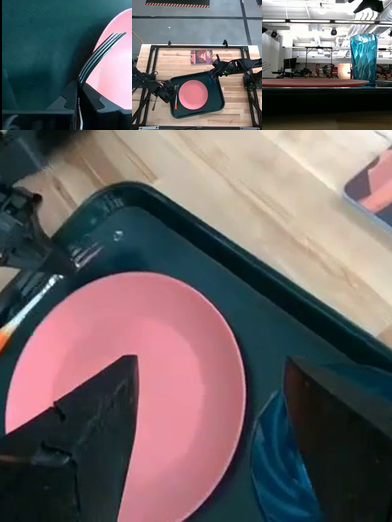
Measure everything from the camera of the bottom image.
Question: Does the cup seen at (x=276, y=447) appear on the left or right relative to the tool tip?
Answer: Right.

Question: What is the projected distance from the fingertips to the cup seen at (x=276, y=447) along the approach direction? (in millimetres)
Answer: 170 mm.

